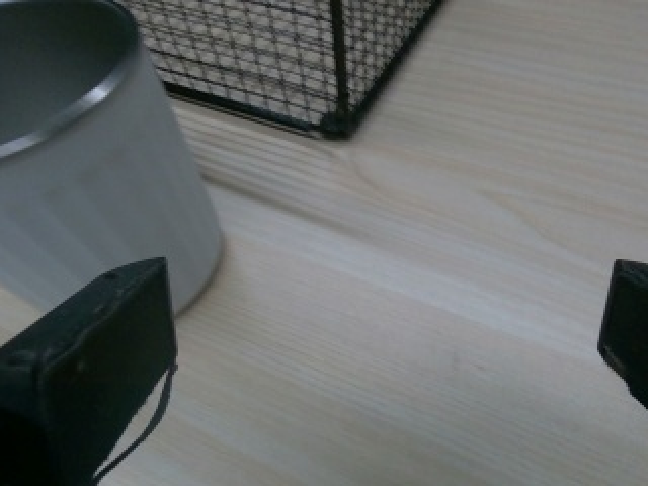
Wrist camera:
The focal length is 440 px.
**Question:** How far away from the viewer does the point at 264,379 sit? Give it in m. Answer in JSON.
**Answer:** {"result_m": 0.169}

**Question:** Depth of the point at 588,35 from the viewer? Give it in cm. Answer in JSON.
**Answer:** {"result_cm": 27.3}

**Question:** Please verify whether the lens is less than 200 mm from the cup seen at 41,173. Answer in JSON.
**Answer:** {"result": true}

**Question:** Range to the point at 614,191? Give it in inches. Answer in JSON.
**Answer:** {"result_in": 8.0}

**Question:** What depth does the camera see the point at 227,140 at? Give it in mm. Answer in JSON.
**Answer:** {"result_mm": 248}

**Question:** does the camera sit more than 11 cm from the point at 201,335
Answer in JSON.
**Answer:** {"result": true}

